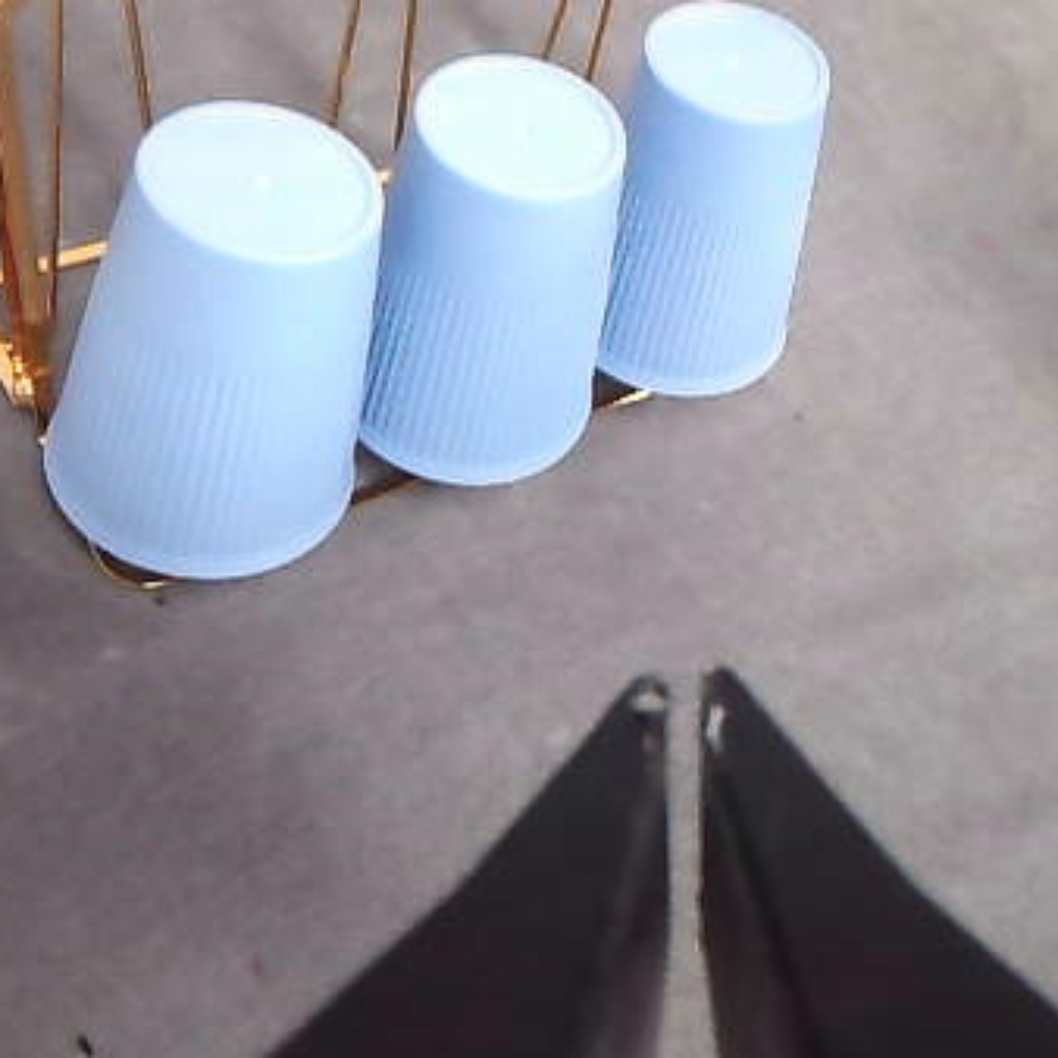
Tell me the width of the cup located at (201, 446) in the real world. Use a full sentence.

The estimated width of the cup located at (201, 446) is 68 mm.

Please, the length of the cup located at (201, 446)? Use a full sentence.

Physically, the cup located at (201, 446) is about 131 mm in length.

